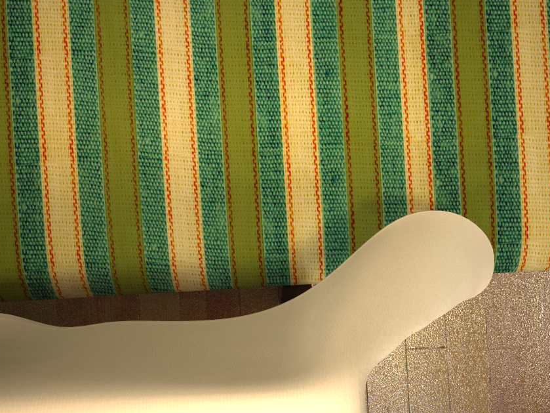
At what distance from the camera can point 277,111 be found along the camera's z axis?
36.5 inches

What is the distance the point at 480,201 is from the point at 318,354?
48 centimetres

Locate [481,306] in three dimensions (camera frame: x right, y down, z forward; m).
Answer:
(0.45, 0.22, 1.26)

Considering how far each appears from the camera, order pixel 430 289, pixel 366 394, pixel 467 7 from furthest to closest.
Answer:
pixel 366 394
pixel 467 7
pixel 430 289

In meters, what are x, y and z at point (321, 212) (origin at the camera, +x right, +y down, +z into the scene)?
(0.07, 0.01, 0.93)

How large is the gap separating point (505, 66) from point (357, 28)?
244 millimetres

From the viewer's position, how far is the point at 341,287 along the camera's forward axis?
67 cm

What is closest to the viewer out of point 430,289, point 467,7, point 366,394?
point 430,289

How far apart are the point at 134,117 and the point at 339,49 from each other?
13.5 inches

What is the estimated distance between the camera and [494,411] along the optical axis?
126 cm

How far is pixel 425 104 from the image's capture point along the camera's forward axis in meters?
0.92

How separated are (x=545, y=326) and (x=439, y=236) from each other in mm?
698

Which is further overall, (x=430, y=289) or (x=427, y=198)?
(x=427, y=198)

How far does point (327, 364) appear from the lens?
54 cm

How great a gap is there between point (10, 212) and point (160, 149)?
26 cm

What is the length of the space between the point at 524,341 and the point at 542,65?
63cm

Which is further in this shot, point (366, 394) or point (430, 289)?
point (366, 394)

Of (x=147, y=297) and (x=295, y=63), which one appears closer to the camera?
(x=295, y=63)

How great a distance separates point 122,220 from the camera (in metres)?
0.93

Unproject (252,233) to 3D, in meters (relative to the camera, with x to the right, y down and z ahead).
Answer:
(-0.04, 0.04, 0.93)

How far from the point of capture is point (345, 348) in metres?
0.56

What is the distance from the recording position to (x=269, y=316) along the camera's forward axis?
0.74 meters

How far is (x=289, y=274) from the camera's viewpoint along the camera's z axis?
3.11 ft
